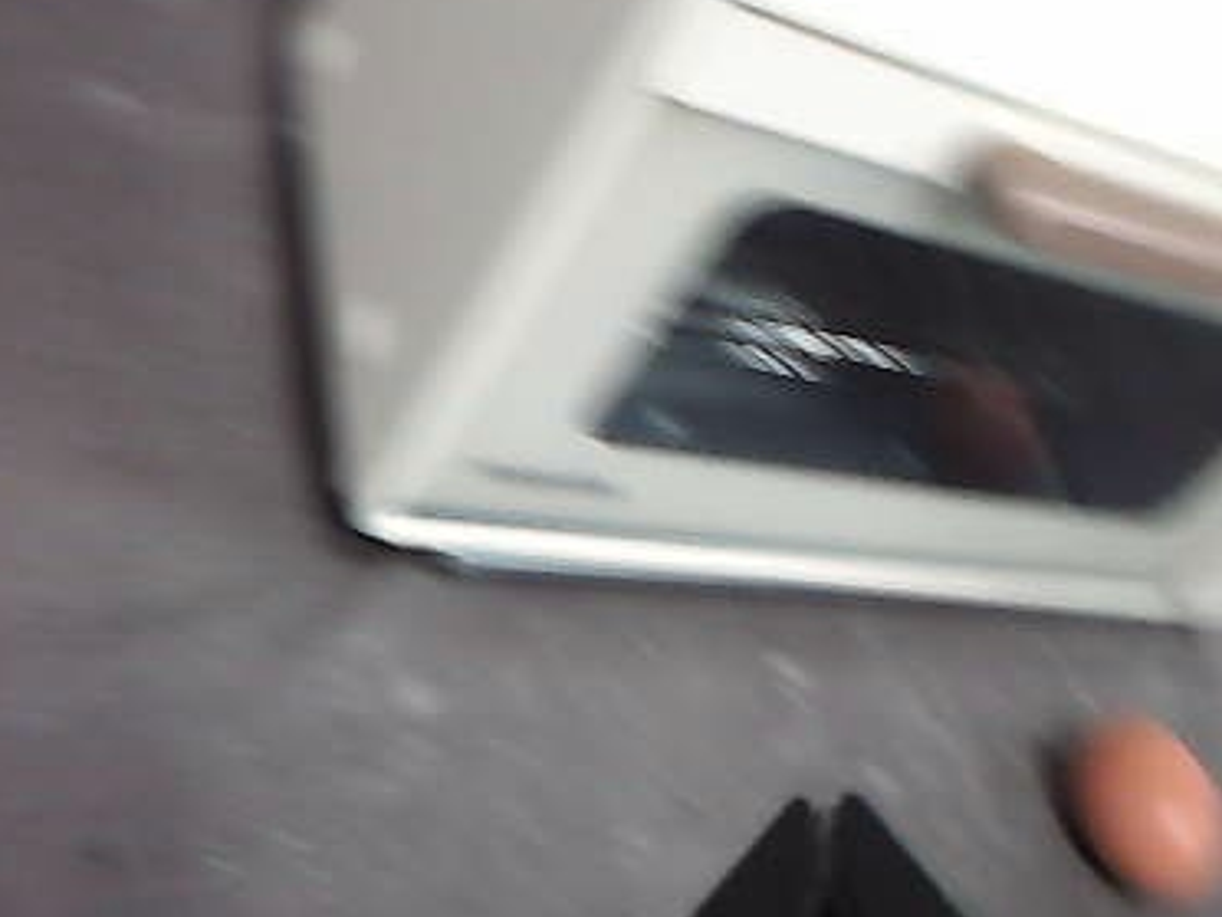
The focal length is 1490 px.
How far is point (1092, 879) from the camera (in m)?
0.480
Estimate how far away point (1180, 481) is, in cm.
48.8
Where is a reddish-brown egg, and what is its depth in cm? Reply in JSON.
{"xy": [1151, 806], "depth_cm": 47.4}
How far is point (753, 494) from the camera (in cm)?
42.2
